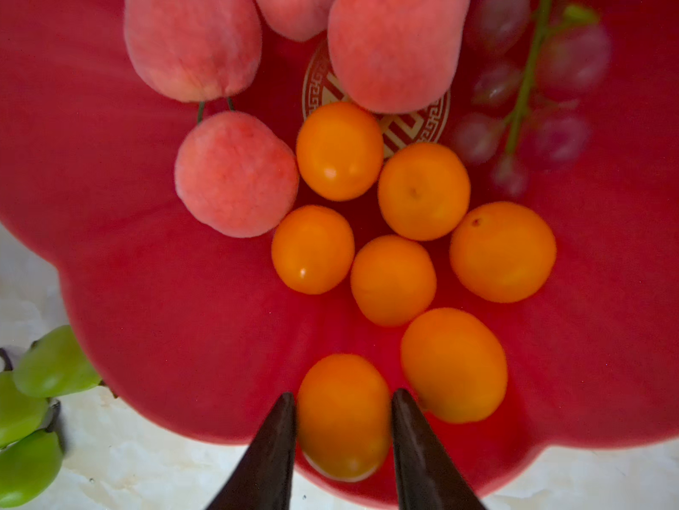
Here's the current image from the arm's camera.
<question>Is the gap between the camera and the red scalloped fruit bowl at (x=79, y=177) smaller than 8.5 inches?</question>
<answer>yes</answer>
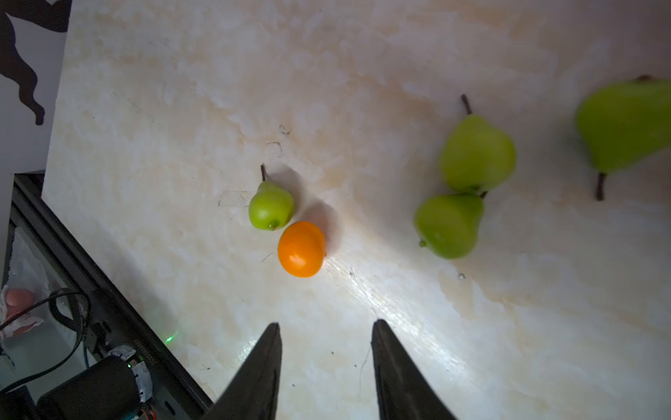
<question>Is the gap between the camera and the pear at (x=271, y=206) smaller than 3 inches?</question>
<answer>no</answer>
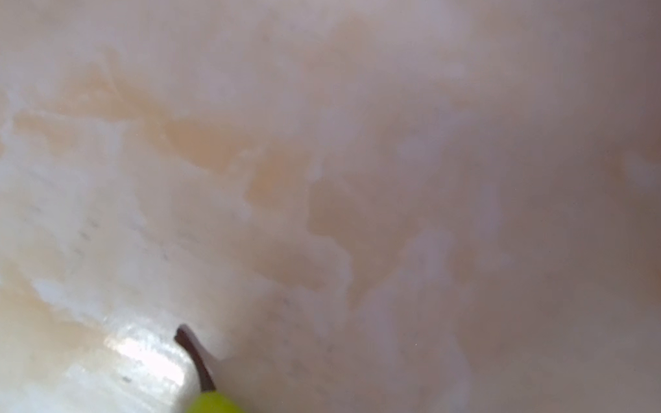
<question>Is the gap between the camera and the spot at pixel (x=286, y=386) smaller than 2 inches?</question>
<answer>no</answer>
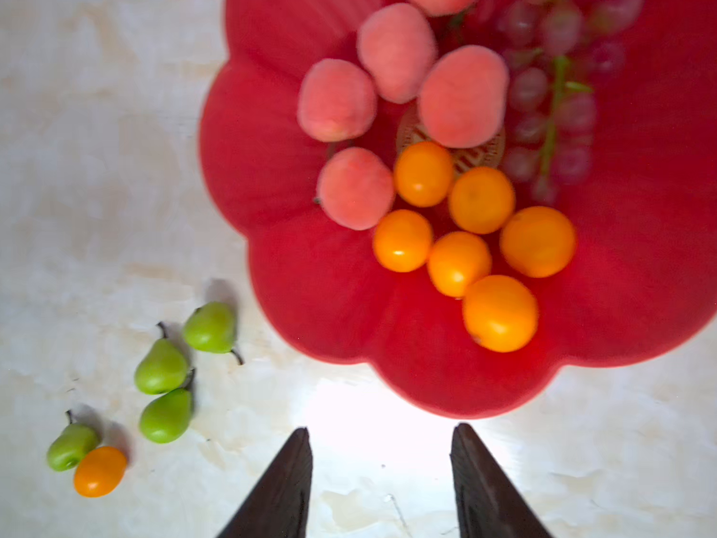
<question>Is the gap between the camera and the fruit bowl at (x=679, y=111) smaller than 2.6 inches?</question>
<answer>no</answer>
